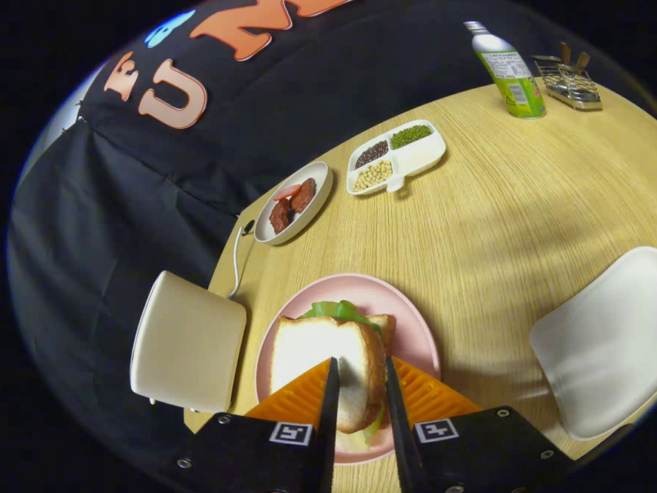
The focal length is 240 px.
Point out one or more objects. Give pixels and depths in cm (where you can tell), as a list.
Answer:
- pink plate (412,320)
- top bread slice (321,353): 15.6 cm
- greens (339,310): 19.5 cm

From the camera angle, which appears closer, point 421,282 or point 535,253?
point 535,253

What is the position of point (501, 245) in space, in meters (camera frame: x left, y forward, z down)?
(-0.142, 0.165, -0.004)

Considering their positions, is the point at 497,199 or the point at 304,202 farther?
the point at 304,202

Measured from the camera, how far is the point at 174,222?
2.945 ft

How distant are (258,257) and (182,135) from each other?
2.253ft

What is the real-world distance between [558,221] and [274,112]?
28.25 inches

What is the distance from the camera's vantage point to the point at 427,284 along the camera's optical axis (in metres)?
0.197

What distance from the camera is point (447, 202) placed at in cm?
23.1

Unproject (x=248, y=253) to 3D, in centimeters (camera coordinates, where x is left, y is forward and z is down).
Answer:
(18.2, 53.1, 1.5)

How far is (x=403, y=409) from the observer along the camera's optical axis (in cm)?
7.5

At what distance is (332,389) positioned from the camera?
0.101 meters

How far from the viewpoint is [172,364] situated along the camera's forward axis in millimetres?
236

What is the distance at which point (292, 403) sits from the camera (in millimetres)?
86

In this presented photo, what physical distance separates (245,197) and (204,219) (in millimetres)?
211

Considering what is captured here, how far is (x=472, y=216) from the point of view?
0.200 metres

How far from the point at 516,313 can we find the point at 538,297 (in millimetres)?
22

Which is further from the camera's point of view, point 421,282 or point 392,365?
point 421,282
